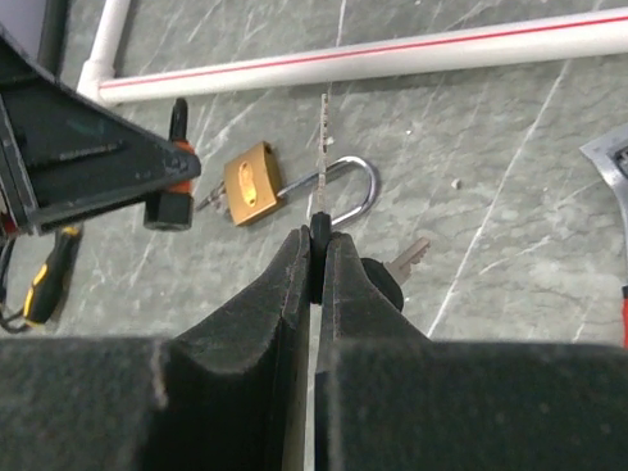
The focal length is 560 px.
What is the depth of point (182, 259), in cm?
48.5
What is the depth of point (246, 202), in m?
0.44
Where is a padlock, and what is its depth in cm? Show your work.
Position in the image: (251, 170)
Opposite edges: (243, 152), (262, 218)
Size in the image = sqrt((262 - 243)^2 + (218 - 152)^2) = 69 px
Actual size: about 5.7 cm
Distance = focal length * actual size / size in the image = 560 * 5.7 / 69 = 46.3 cm
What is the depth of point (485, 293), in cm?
32.8
